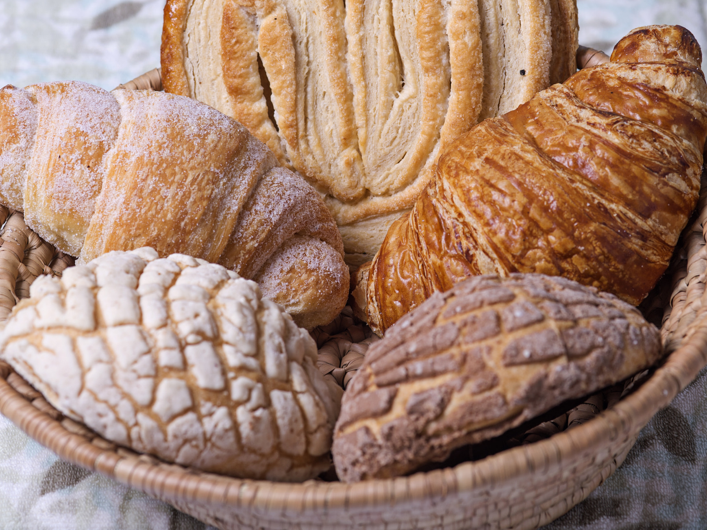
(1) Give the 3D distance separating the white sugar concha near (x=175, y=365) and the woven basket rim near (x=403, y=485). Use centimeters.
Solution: Looks like 7.3 cm.
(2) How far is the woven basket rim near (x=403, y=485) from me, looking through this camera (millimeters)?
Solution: About 322 mm from the camera.
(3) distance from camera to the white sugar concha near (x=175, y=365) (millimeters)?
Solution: Roughly 342 mm from the viewpoint.
